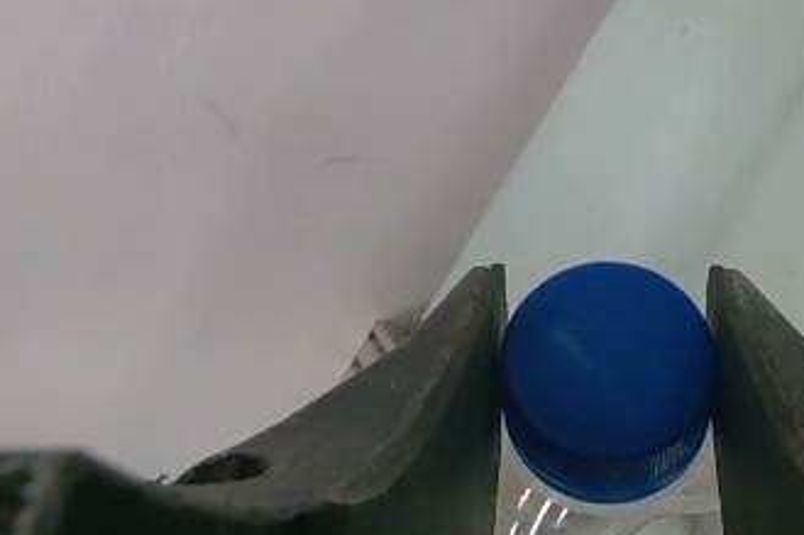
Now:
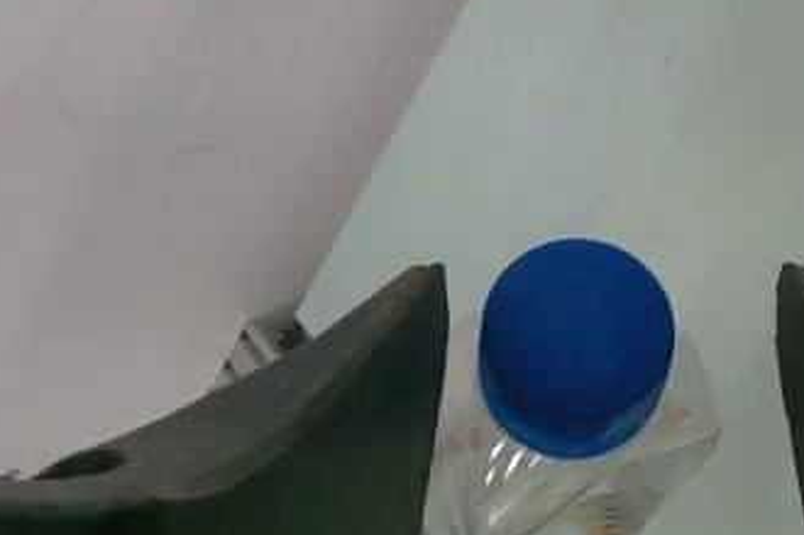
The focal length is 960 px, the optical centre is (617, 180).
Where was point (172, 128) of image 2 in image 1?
[318, 140]
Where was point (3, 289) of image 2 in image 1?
[162, 282]
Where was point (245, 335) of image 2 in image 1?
[373, 336]
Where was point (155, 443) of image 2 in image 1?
on the gripper
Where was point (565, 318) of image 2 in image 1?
moved
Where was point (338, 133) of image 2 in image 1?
[468, 150]
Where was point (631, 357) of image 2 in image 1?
moved
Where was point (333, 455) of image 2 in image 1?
on the gripper
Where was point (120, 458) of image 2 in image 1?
on the gripper
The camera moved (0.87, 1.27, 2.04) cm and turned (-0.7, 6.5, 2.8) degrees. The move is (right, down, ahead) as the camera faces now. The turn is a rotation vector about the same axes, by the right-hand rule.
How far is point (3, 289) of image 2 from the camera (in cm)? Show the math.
In image 1: (162, 282)
Lens distortion: too large to triangulate
Depth: about 70.5 cm
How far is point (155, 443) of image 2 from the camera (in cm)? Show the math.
In image 1: it moves with the camera, so can't triangulate
Depth: about 8.2 cm
